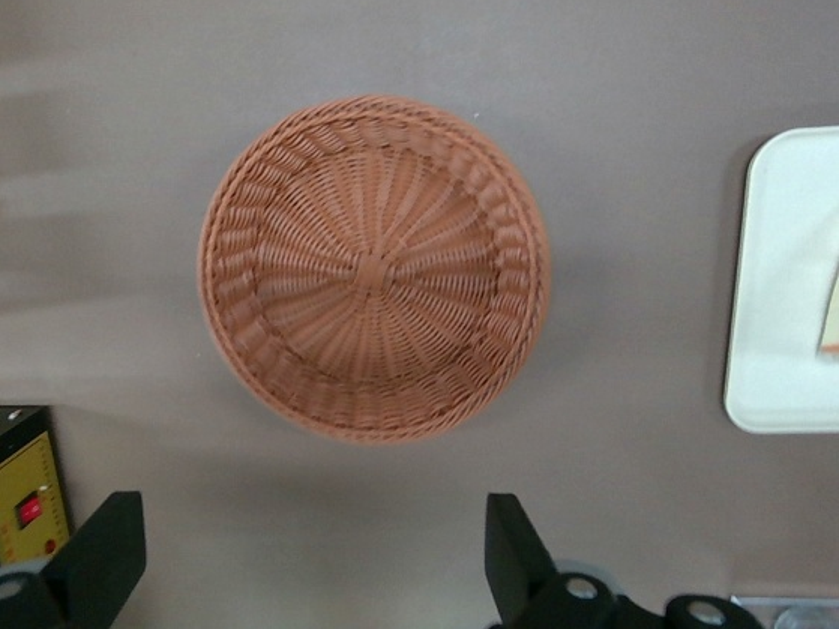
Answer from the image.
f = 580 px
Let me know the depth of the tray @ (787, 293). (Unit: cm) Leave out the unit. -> 50.3
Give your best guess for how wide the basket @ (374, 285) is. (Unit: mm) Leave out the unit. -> 288
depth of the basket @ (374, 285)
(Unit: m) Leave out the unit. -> 0.527
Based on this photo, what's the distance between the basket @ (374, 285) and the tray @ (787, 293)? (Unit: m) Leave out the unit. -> 0.360
